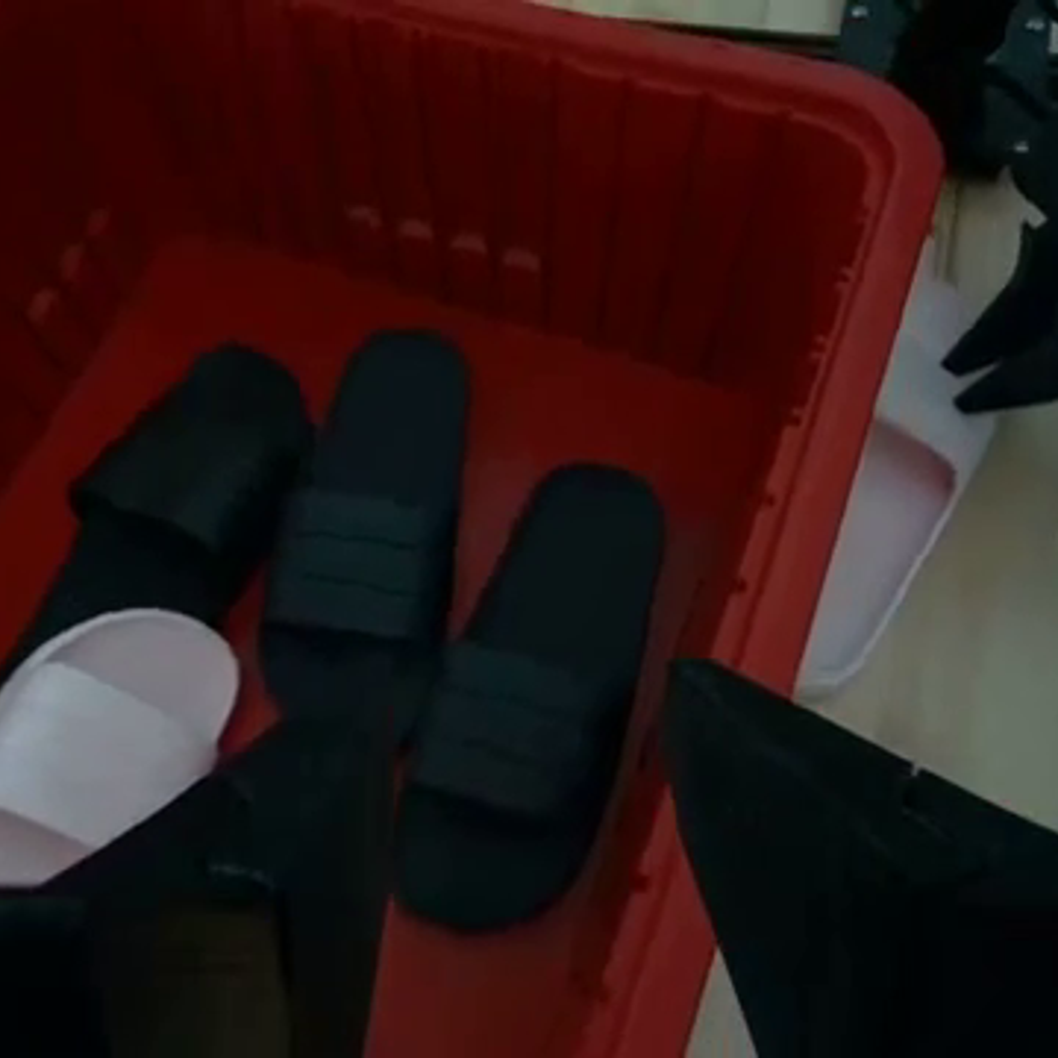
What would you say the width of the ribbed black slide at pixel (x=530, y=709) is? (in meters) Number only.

0.084

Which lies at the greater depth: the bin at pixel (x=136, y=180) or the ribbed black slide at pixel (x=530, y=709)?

bin

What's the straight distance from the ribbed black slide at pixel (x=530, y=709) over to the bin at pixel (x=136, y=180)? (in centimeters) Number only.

38.2

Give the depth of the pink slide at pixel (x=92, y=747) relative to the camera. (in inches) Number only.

15.3

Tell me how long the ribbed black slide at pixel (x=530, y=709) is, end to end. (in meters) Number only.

0.229

